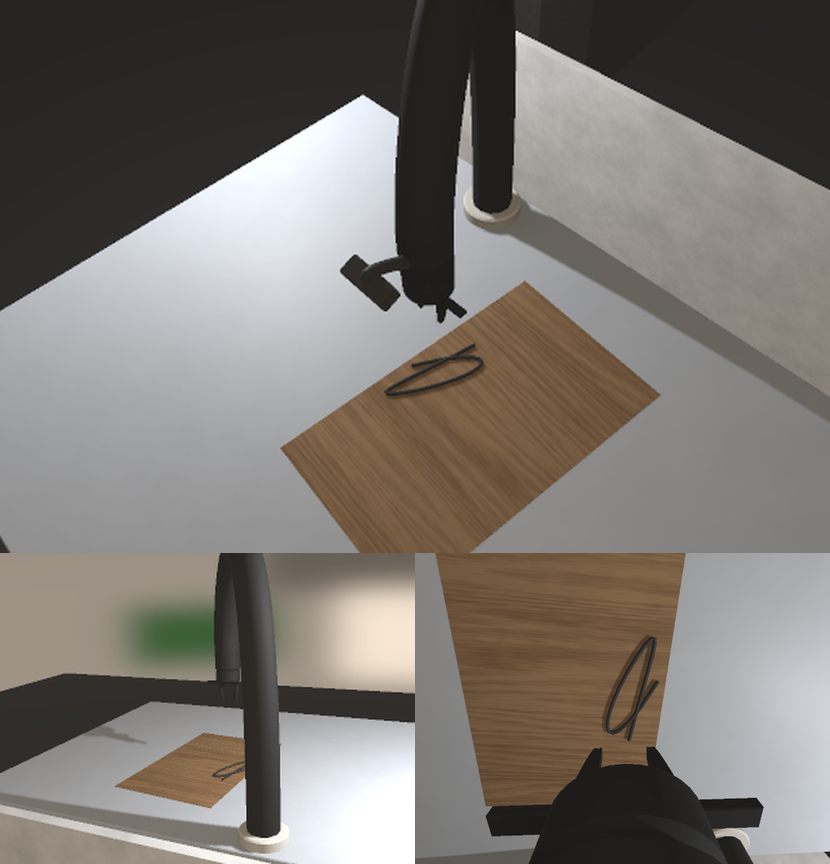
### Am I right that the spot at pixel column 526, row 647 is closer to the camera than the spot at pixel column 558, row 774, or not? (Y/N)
Y

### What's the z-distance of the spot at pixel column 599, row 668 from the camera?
281 mm

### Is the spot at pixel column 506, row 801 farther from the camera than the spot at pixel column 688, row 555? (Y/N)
Y

